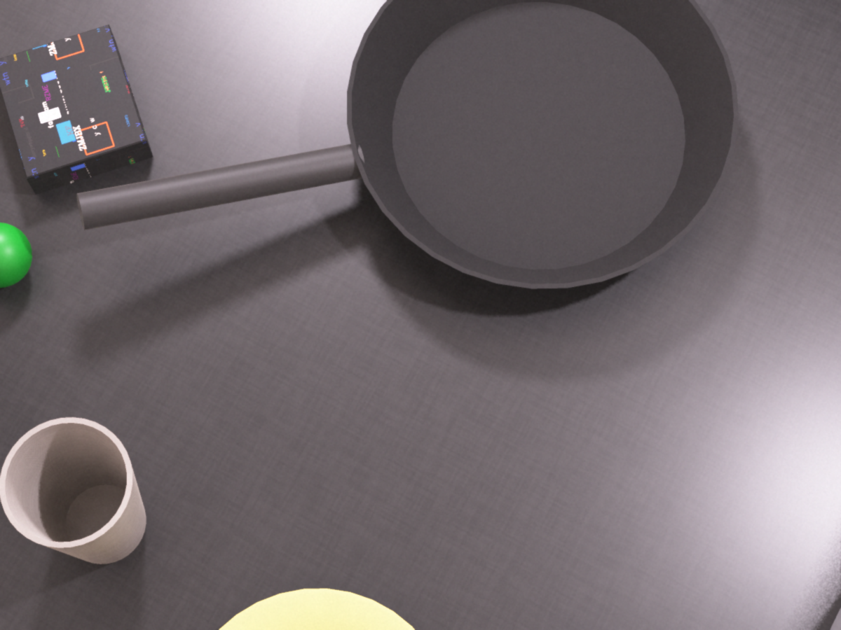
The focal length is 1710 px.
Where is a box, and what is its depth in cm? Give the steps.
Pixel: (72, 110)
Endpoints: (49, 43), (92, 175)
Size in pixels = sqrt((92 - 49)^2 + (175 - 43)^2) = 139 px
True size: about 9.0 cm
Distance from the camera = focal length * true size / size in pixels = 1710 * 9.0 / 139 = 110.7 cm
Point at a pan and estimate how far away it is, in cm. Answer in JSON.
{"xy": [511, 136], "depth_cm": 108.5}
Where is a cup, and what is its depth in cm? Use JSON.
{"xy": [73, 491], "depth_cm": 100.6}
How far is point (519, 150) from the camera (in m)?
1.08
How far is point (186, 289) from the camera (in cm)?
106.0
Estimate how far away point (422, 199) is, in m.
1.07
